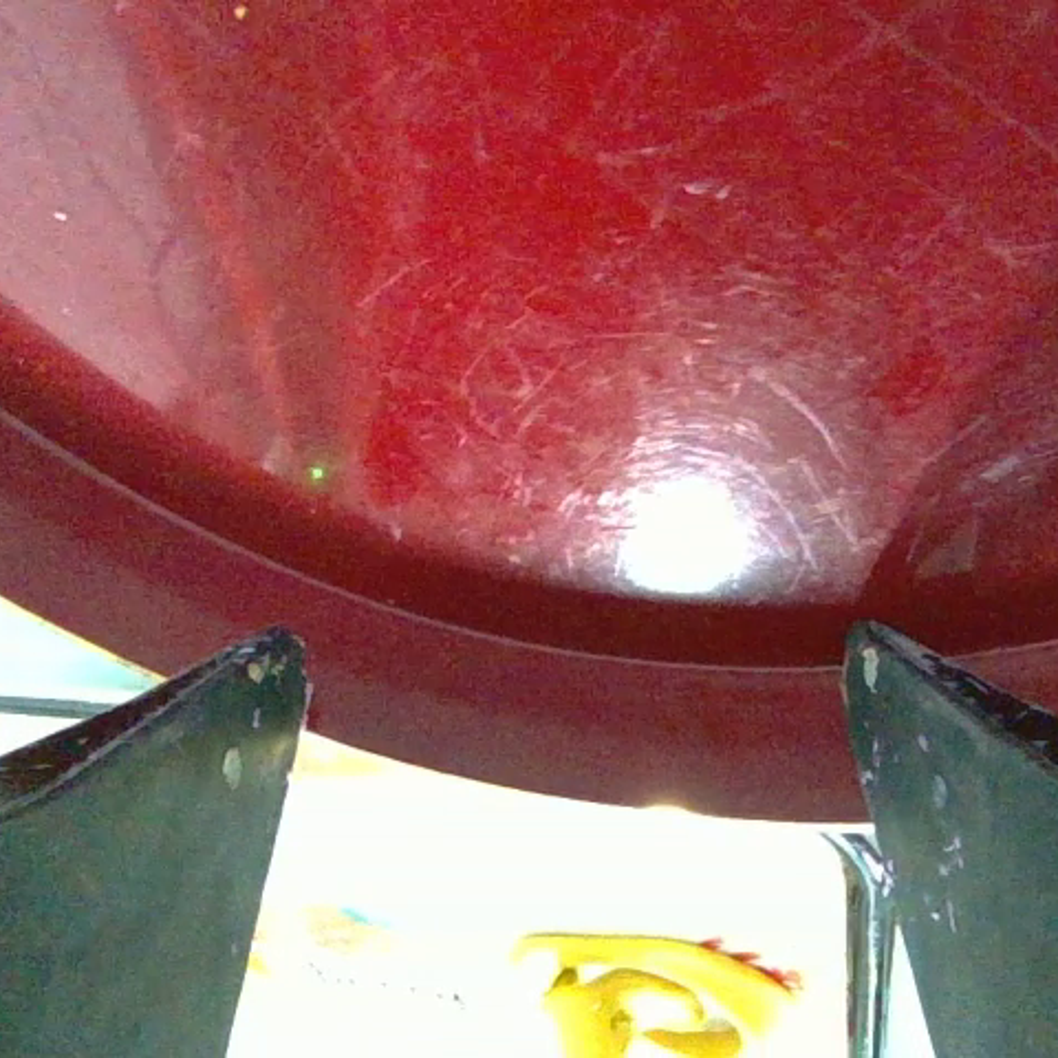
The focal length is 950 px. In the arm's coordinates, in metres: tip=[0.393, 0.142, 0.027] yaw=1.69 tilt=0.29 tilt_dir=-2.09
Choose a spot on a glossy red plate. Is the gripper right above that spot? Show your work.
Glossy red plate: at (563, 347)
Where the gripper would land: (579, 615)
Gap right in the image: about -0.003 m
Gap up in the image: about 0.048 m
Image right, in the arm's axes = (cos(yaw), sin(yaw)) = (cos(1.69), sin(1.69)) = (-0.119, 0.993)
Image up, in the arm's axes = (-sin(yaw), cos(yaw)) = (-0.993, -0.119)
Move = gap right * image right + gap up * image up = -0.003 * (-0.119, 0.993) + 0.048 * (-0.993, -0.119) = (-0.047, -0.009) m
New position = tip + move = (0.393, 0.142) + (-0.047, -0.009) = (0.346, 0.133) m
Distance to move = sqrt((-0.047)^2 + (-0.009)^2) = 0.048 m
Lined up (within 0.02 m)? 0.048 >= 0.02, so no
